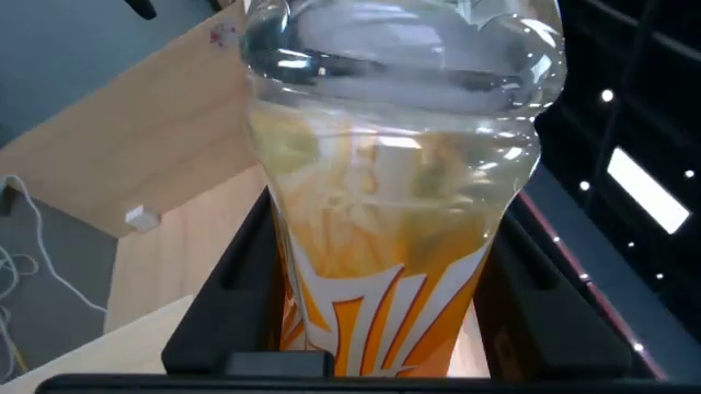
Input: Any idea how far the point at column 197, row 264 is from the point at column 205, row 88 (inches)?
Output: 21.9 inches
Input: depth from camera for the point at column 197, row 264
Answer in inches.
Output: 45.7 inches
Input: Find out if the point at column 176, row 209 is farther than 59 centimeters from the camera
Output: yes
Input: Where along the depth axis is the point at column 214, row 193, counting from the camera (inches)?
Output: 52.2 inches
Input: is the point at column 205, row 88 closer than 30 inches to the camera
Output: no
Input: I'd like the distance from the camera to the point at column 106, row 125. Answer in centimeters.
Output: 107.5 centimeters
